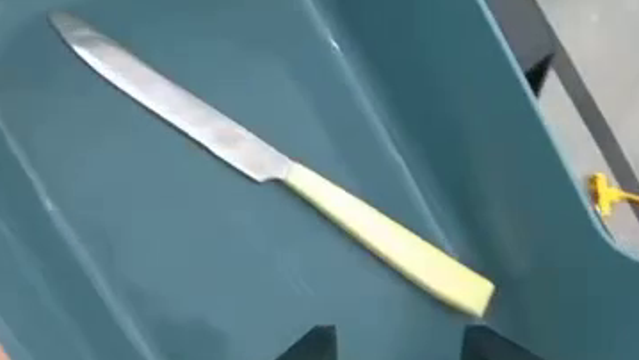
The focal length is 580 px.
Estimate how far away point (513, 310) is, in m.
0.272
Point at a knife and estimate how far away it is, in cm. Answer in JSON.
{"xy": [271, 163], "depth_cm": 24.8}
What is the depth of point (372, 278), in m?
0.263
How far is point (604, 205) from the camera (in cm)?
151.8
